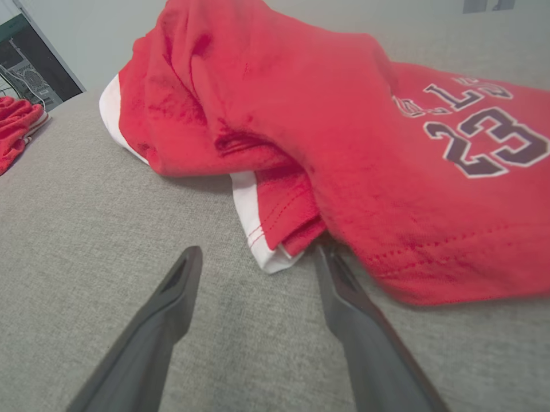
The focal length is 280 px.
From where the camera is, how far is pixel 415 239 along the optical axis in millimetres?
82

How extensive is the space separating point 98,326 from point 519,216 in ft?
0.522

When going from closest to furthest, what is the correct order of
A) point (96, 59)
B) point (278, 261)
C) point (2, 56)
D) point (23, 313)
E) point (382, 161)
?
1. point (382, 161)
2. point (278, 261)
3. point (23, 313)
4. point (96, 59)
5. point (2, 56)

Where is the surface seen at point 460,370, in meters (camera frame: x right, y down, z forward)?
(0.051, 0.045, 0.080)

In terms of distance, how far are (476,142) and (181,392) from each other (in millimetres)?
133

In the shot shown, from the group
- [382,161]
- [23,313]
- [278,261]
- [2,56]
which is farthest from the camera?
[2,56]

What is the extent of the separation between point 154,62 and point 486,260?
18.5 cm

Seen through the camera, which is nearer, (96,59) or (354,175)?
(354,175)

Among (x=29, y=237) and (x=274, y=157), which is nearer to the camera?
(x=274, y=157)

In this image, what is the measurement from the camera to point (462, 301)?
0.086 meters

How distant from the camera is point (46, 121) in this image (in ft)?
1.176

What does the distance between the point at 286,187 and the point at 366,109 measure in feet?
0.132

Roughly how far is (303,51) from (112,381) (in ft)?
0.476

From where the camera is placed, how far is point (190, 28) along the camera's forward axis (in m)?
0.152

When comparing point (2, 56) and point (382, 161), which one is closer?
point (382, 161)

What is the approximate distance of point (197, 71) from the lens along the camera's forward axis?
5.59 inches

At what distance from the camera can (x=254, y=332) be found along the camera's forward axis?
0.101 meters

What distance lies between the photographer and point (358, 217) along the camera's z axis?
0.088 metres

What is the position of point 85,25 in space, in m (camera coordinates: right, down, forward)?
(-0.462, -0.442, 0.644)

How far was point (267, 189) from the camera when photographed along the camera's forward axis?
121 mm

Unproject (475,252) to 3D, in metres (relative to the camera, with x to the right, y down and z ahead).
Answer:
(0.053, 0.012, 0.078)

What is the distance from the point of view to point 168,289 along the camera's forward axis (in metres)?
0.081

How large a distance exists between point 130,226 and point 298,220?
0.348ft
